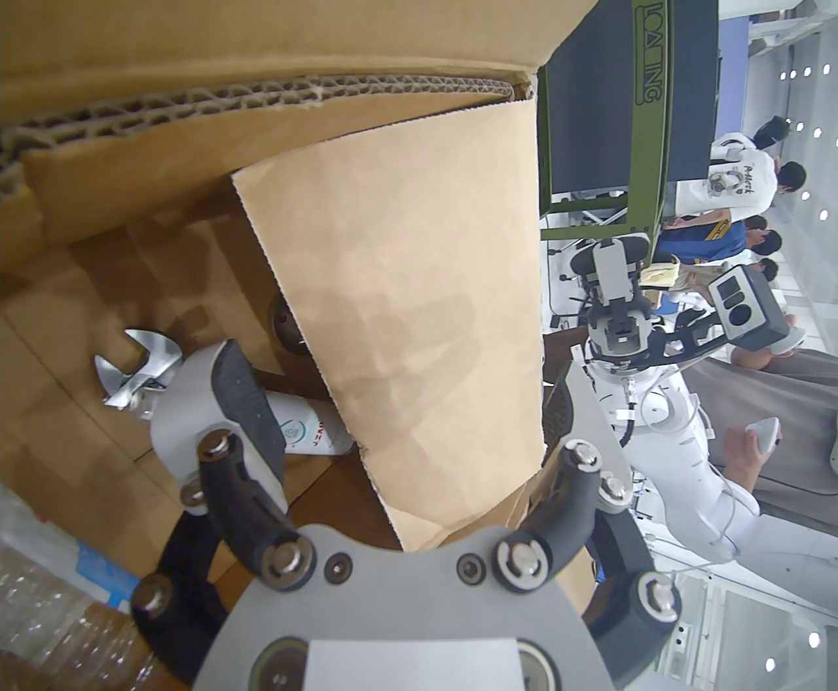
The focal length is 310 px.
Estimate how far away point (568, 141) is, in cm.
95.8
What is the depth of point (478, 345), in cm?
16.4
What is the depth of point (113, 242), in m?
0.15
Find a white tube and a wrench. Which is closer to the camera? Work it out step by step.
White tube: pixel (306, 436), depth ~ 21.0 cm
Wrench: pixel (135, 378), depth ~ 15.3 cm
Comparison: 15.3 < 21.0
Closer: wrench
